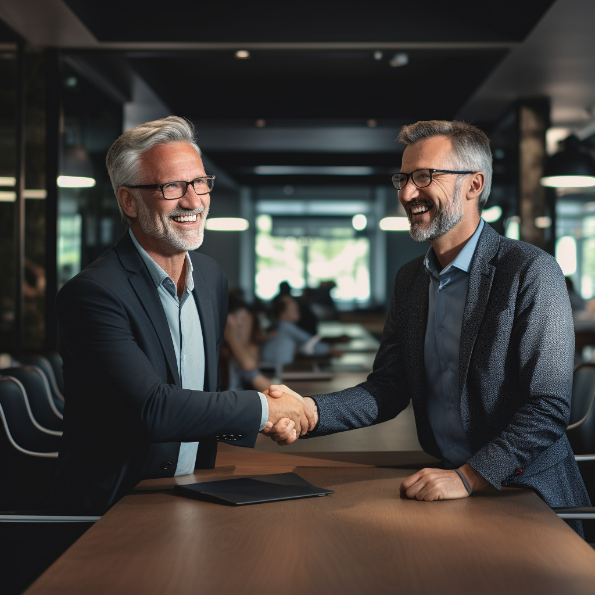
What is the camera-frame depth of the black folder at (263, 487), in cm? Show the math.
Edge pixels: (175, 486), (333, 492)
True span across the line of sight ≈ 34.9 cm
Span in the image = √((333 - 175)² + (492 - 486)²) = 158 px
Focal length ≈ 640 px
Depth = focal length × true span / span in the image = 640 × 34.9 / 158 = 141.4 cm
